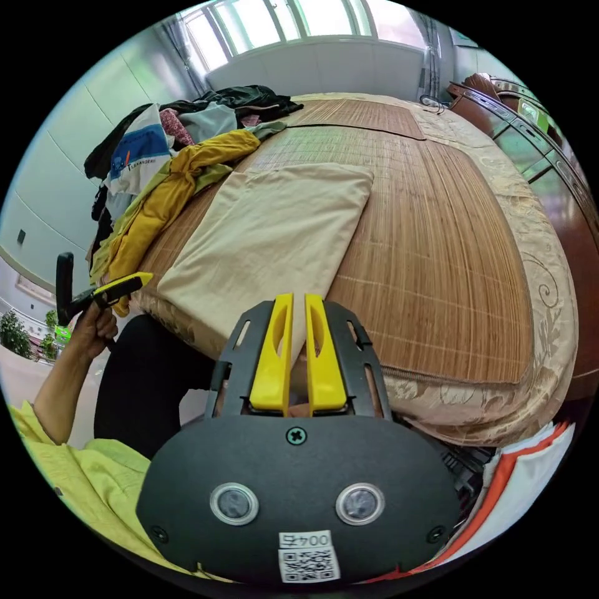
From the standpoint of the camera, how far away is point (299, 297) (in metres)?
0.26

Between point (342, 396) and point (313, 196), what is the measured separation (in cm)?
37.9

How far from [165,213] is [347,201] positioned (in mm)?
549

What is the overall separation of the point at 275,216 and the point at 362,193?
18.9cm

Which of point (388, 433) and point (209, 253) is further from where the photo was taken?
point (209, 253)

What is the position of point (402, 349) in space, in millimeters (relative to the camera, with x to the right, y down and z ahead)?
(156, 64, 227)

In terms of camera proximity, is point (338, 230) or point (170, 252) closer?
point (338, 230)

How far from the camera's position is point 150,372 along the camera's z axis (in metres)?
0.33

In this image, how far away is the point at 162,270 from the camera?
15.06 inches

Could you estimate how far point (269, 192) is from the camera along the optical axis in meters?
0.36

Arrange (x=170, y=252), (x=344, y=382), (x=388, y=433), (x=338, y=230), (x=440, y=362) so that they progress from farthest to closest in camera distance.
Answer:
(x=170, y=252) > (x=338, y=230) > (x=440, y=362) > (x=344, y=382) > (x=388, y=433)

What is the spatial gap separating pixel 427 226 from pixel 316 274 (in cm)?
26.9

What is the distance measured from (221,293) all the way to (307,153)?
516 millimetres

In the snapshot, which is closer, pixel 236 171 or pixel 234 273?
pixel 234 273

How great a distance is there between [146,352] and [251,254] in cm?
37.5

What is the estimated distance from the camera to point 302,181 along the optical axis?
352 millimetres

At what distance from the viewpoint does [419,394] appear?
204mm

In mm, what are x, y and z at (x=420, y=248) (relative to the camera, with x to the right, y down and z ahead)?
(234, -108, 272)

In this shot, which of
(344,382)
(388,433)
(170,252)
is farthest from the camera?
(170,252)

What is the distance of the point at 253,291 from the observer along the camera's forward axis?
0.916ft

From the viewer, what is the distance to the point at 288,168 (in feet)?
1.20

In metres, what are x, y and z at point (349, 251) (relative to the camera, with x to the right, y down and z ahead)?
(0.093, -0.097, 0.294)

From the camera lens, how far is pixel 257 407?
60 mm
